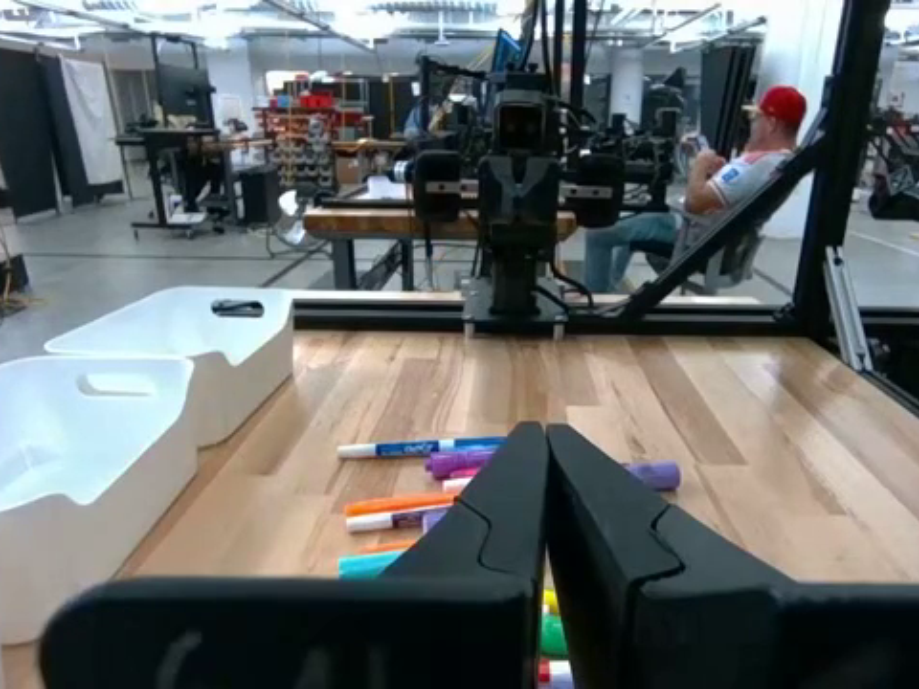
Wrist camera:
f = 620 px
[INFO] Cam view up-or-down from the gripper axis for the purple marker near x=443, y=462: down
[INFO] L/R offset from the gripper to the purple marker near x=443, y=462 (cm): 5.0 to the left
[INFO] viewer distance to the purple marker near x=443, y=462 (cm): 45.4
